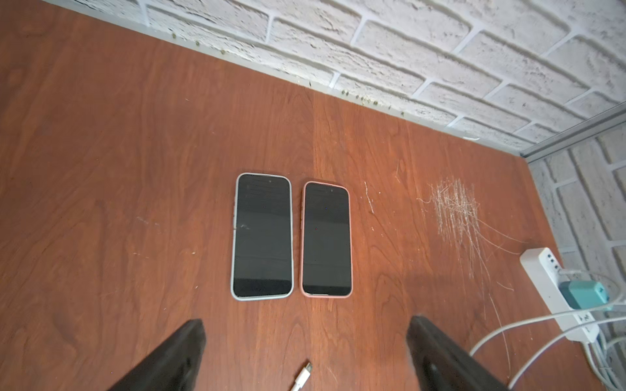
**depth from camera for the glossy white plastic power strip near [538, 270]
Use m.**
0.417 m

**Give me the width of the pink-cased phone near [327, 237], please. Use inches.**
2.8 in

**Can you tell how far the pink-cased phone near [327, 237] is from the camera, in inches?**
12.2 in

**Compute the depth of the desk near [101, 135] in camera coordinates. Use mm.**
261 mm

